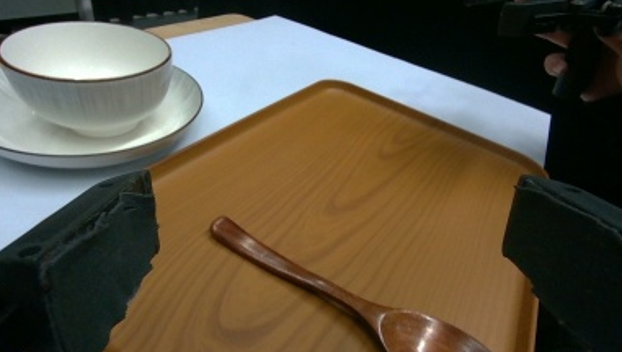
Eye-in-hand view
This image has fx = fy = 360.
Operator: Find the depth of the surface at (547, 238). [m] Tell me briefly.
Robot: From where the picture was taken, the surface at (547, 238) is about 0.079m away.
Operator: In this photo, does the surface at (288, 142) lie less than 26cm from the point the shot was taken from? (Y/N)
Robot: N
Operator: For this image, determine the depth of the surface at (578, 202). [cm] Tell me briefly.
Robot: The surface at (578, 202) appears at a camera distance of 7.4cm.
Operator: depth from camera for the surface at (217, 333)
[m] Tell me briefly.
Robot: Relative to the camera, the surface at (217, 333) sits at a depth of 0.180m.
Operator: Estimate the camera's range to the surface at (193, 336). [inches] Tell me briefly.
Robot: The distance between the lens and the surface at (193, 336) is 6.9in.
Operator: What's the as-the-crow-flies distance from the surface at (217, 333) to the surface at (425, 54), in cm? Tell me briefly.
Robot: The surface at (217, 333) and the surface at (425, 54) sit about 112.5cm from each other.
